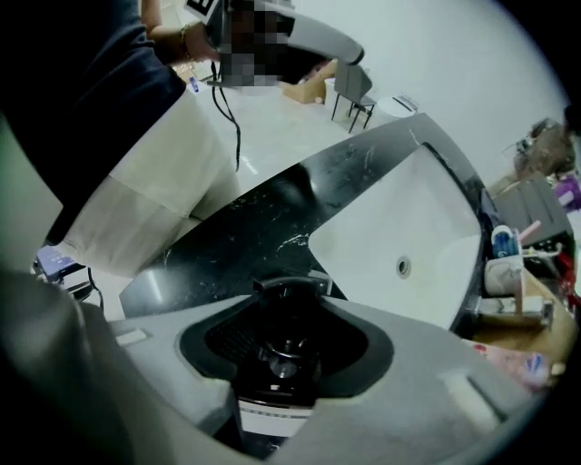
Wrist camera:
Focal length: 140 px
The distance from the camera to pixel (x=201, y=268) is 14.7 cm.
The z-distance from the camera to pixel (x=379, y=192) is 18.9 cm.
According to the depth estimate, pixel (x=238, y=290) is 14.1 cm from the camera.
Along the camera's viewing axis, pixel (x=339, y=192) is 18.4 cm out.
